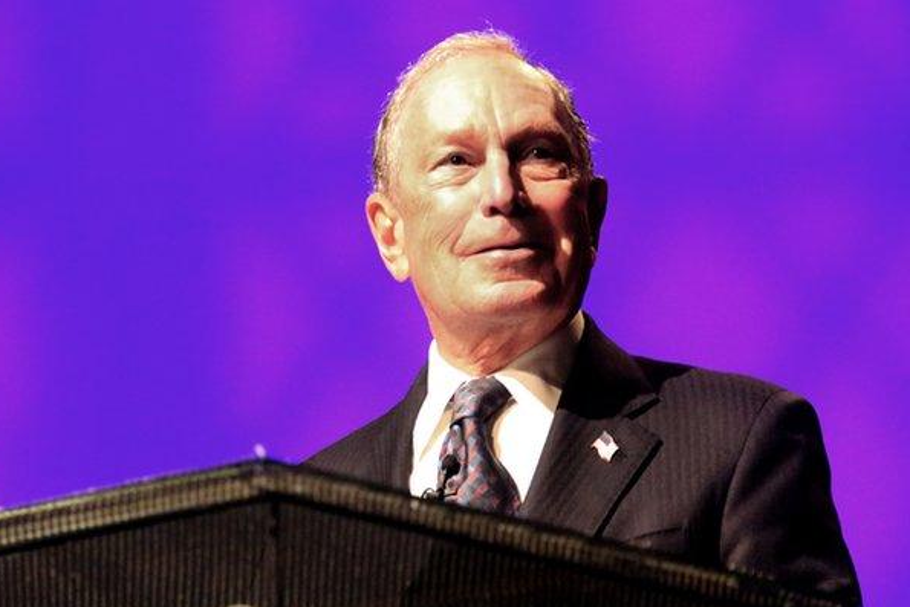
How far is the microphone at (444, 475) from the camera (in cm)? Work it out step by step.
Opposite edges: (456, 455), (433, 501)
Physical size parallel to the image plane ≈ 3.5 cm
Size in the image = √((456 - 433)² + (501 - 455)²) = 51 px
Focal length ≈ 10360 px
Depth = focal length · physical size / size in the image = 10360 · 3.5 / 51 = 711.0 cm
